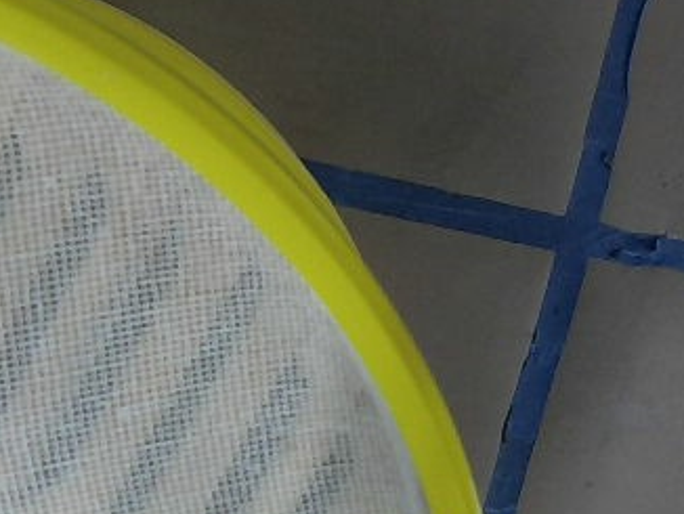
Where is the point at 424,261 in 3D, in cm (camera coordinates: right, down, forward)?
(2.2, 0.1, 26.3)

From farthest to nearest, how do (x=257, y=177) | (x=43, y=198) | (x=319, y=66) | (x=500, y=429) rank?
(x=500, y=429)
(x=319, y=66)
(x=43, y=198)
(x=257, y=177)

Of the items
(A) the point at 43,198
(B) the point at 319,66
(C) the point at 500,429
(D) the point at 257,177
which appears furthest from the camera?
(C) the point at 500,429

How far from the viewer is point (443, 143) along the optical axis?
25.7 centimetres

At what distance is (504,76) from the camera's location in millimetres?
255

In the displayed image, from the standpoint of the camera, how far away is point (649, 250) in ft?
0.884

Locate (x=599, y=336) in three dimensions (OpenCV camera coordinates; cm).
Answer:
(7.3, 2.3, 27.3)

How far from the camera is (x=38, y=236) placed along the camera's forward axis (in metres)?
0.160

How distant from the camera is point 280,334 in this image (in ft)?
0.533

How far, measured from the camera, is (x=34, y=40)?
13.1 centimetres

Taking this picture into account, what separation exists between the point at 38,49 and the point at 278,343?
0.060m

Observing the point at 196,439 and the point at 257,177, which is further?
the point at 196,439

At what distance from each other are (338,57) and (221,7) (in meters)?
0.031

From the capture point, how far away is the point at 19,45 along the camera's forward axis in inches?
5.17

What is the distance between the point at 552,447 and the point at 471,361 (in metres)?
0.037

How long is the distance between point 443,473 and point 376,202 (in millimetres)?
123

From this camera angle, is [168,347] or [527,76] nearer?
[168,347]

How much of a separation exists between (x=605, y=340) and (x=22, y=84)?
18.0 centimetres

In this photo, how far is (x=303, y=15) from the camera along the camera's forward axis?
0.246 metres

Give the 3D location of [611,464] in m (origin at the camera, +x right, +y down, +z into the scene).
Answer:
(0.080, 0.061, 0.282)

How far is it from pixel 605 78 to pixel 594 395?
8.9cm

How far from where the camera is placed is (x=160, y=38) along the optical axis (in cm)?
23.9
